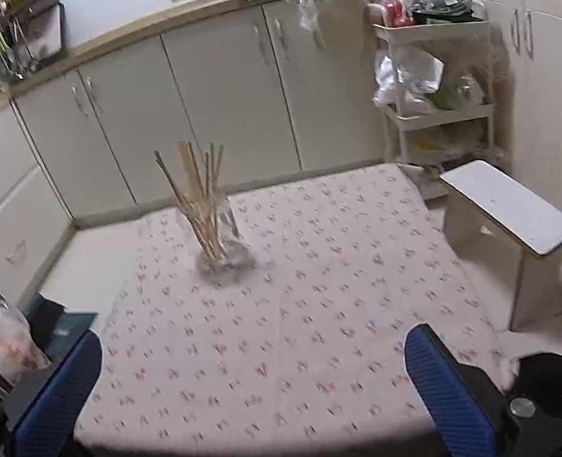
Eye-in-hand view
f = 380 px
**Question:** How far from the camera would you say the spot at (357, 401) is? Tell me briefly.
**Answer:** From the viewpoint of this photo, the spot at (357, 401) is 343 mm away.

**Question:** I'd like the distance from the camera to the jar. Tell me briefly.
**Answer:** In camera coordinates, the jar has a depth of 571 mm.

